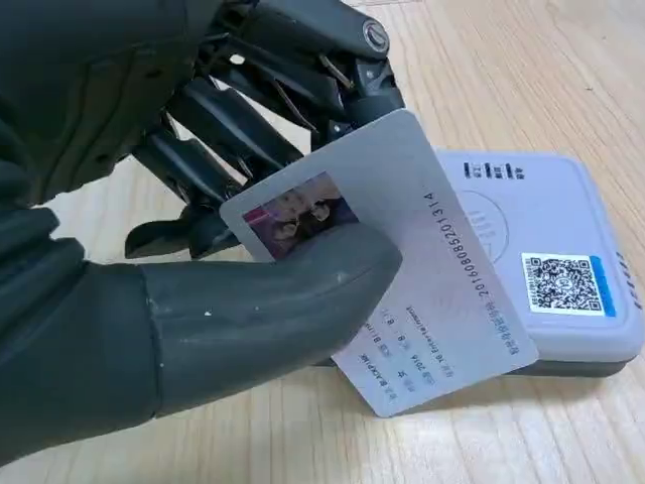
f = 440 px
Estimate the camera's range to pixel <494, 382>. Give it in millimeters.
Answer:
Maybe 130 mm.
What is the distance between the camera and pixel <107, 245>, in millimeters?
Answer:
About 184 mm.
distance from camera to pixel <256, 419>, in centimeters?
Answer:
Around 13.4 cm.
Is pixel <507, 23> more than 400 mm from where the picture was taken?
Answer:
No.
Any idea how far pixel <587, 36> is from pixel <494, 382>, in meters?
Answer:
roughly 0.245 m
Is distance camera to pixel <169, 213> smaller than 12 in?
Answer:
Yes.
